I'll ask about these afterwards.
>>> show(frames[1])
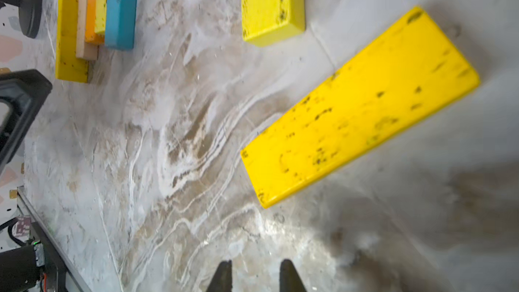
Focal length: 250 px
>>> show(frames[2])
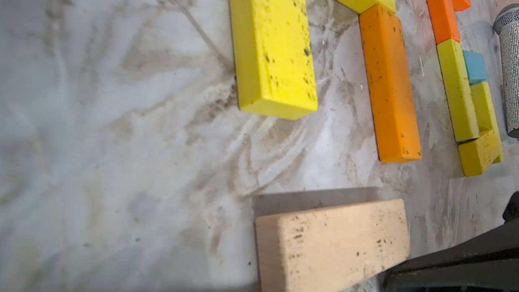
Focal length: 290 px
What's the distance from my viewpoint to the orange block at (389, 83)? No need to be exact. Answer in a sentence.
I'd estimate 0.16 m.
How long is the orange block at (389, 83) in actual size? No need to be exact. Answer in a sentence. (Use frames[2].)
I'd guess 0.09 m.
